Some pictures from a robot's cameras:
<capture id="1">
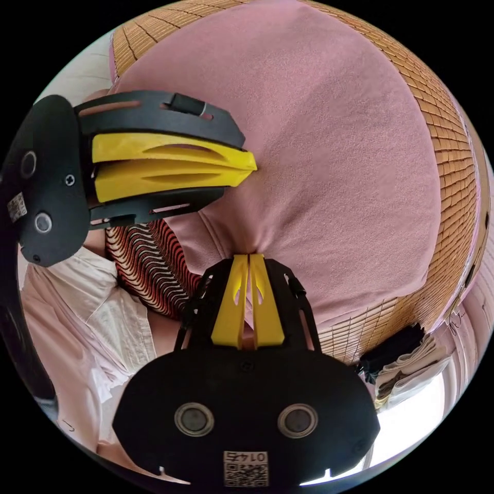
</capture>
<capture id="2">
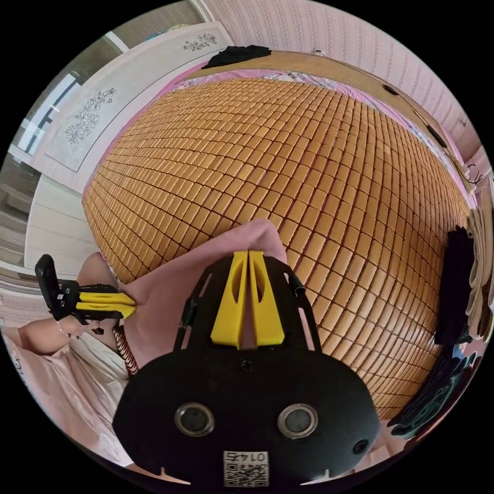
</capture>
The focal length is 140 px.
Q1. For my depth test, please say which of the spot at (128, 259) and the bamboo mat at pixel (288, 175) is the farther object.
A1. Probably the spot at (128, 259).

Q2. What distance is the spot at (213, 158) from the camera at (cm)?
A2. Roughly 29 centimeters.

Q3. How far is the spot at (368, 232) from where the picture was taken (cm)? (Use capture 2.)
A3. It's 21 centimeters away.

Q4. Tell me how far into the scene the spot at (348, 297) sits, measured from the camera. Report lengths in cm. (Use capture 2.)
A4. 20 centimeters or so.

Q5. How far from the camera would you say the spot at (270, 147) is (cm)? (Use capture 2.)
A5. Roughly 27 centimeters.

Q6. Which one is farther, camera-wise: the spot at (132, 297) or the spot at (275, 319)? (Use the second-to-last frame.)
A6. the spot at (132, 297)

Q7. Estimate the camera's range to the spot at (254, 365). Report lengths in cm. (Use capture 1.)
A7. About 4 centimeters from the camera.

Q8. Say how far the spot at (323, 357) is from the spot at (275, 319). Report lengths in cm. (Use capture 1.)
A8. roughly 3 centimeters

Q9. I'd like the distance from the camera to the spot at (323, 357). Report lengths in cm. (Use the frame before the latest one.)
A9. Roughly 4 centimeters.

